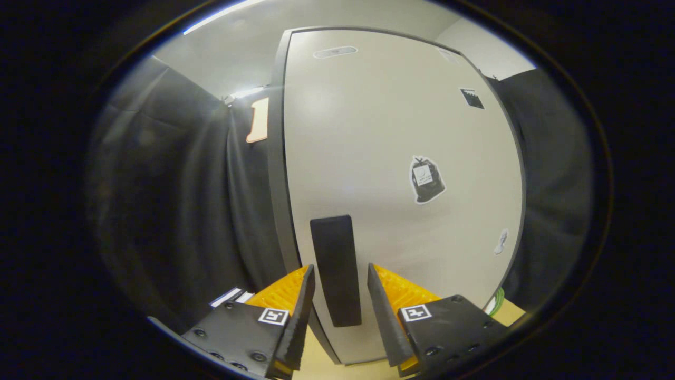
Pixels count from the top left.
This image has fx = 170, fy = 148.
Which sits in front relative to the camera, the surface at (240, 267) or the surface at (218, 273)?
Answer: The surface at (218, 273)
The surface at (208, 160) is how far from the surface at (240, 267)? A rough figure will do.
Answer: About 589 millimeters
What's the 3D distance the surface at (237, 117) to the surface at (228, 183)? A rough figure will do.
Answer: About 440 millimeters
